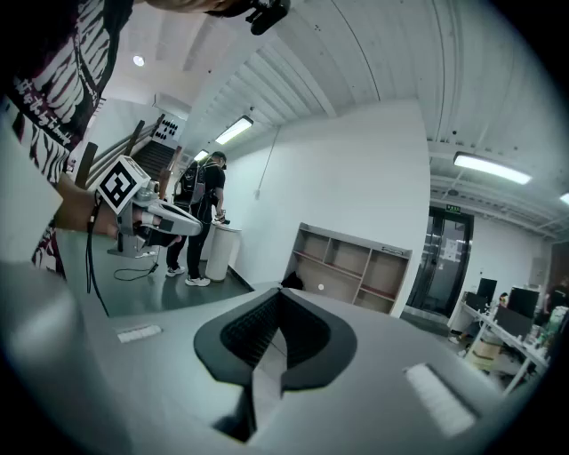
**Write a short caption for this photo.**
Gripper's view of a bright workspace

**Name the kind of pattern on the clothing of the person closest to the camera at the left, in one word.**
Striped

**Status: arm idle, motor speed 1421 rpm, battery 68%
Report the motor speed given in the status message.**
1421 rpm

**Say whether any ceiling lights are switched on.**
Yes, they're on.

**Work out which of the shelf located at (350, 267) and the spot at (213, 142) is closer to the camera.**
the shelf located at (350, 267)

**Give me the depth of the spot at (256, 259).**
5.4 ft

**So how far away from us is the spot at (273, 217) in this picture?**
5.4 ft

